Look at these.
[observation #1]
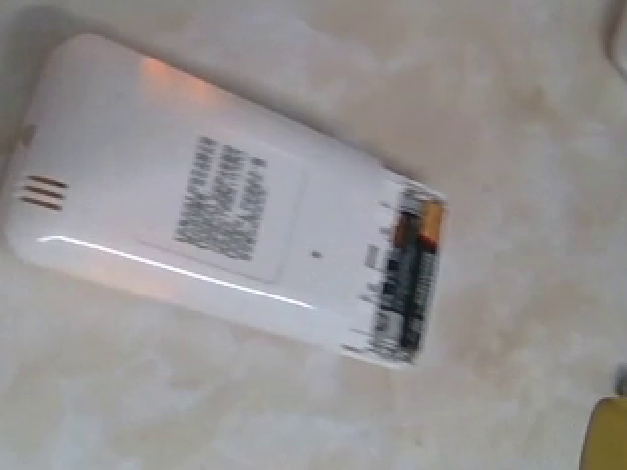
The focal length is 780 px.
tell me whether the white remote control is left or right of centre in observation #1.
Left.
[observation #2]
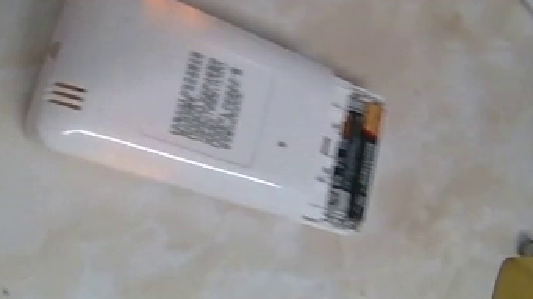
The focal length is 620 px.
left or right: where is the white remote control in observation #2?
Left.
